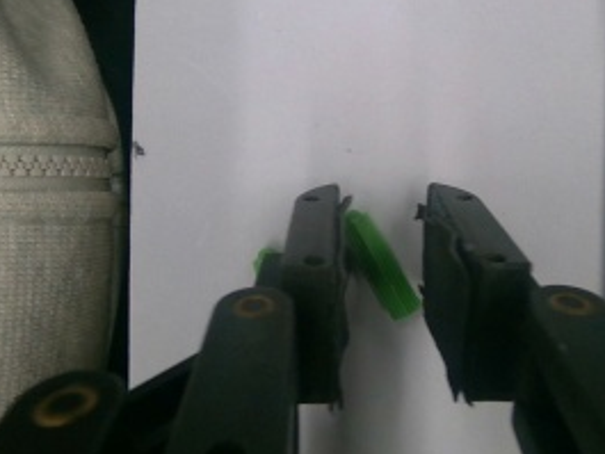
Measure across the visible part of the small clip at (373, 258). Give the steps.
Real span ≈ 2.5 cm
Edge pixels: (347, 212), (406, 315)
Apparent span = √((406 − 347)² + (315 − 212)²) = 119 px
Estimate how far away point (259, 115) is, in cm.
11.3
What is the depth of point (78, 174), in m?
0.14
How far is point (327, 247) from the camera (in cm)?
7.3
